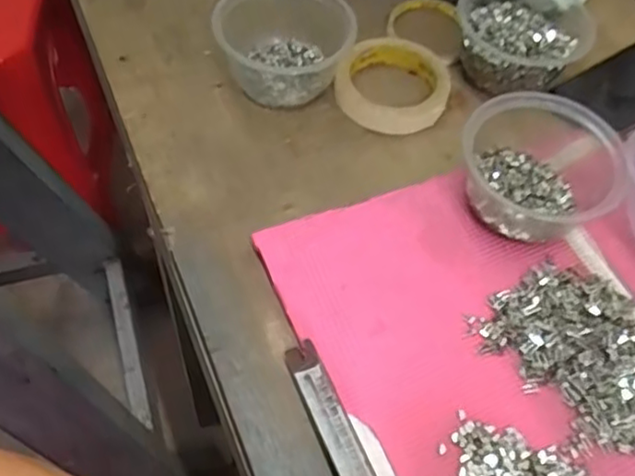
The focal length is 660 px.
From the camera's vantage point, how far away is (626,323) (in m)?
0.450

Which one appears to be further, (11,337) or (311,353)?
(11,337)

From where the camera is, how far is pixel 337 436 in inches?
15.69

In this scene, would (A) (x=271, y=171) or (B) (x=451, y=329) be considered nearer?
(B) (x=451, y=329)

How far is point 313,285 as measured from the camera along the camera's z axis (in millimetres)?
463

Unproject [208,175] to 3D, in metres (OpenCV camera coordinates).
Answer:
(-0.084, -0.048, 0.513)

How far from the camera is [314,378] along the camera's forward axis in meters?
0.422

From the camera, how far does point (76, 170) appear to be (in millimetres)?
1144

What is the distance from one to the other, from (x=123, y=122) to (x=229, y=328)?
0.214m

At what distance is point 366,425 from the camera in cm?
40.7

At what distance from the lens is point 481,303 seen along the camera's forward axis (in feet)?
1.520

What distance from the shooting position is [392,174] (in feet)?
1.784

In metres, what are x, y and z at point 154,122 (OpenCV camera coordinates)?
(-0.137, -0.096, 0.554)

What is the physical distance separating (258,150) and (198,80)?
94 millimetres

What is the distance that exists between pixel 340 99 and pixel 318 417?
27.5 centimetres

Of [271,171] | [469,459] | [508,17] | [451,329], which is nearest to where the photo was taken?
[469,459]

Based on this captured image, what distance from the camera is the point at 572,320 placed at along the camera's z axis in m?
0.450

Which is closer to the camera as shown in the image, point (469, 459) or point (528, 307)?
point (469, 459)

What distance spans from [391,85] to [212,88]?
0.159m

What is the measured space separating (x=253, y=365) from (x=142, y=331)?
0.802 m

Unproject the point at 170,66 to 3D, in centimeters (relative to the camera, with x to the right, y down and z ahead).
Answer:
(-13.0, -15.1, 58.3)

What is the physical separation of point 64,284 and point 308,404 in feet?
2.822

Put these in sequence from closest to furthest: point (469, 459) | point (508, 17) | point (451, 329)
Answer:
point (469, 459) < point (451, 329) < point (508, 17)
